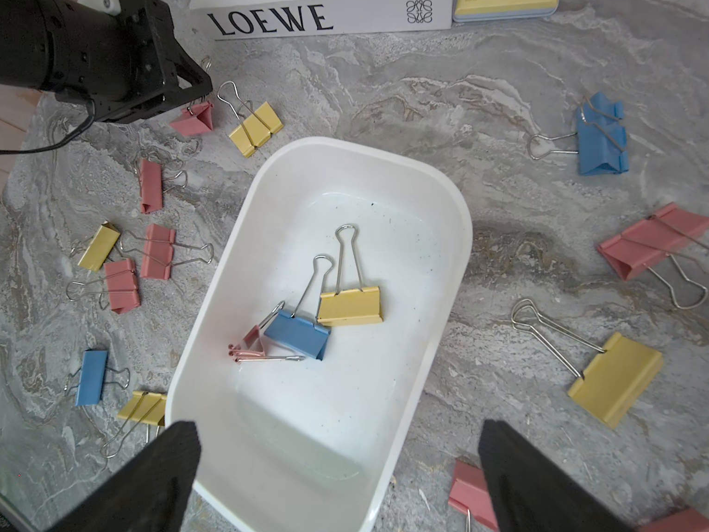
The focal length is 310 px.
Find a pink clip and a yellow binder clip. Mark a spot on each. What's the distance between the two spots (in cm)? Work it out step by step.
Pink clip: at (654, 237), depth ≈ 20.1 cm
Yellow binder clip: at (617, 376), depth ≈ 19.5 cm
Difference across the image ≈ 8.7 cm
Depth difference = 20.1 - 19.5 = 0.6 cm
Straight-line distance = sqrt(difference across the image^2 + depth difference^2) = sqrt(8.7^2 + 0.6^2) = 8.7 cm
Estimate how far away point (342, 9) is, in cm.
29.5
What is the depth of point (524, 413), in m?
0.217
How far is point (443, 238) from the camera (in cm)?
24.5
